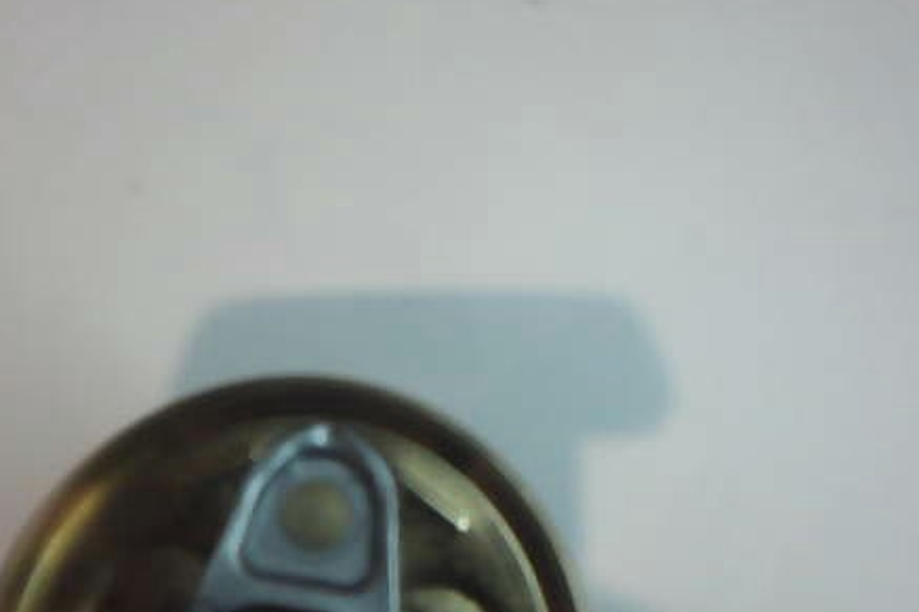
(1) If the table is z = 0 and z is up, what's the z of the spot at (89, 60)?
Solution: 0.000m
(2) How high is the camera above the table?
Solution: 0.161m
